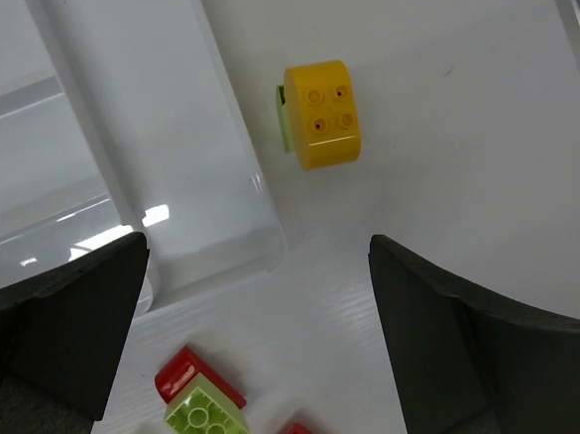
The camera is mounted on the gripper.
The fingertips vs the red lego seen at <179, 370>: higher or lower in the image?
higher
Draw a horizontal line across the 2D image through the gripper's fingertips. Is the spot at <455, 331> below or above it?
below
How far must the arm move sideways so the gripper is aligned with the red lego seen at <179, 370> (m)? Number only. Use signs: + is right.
-0.058
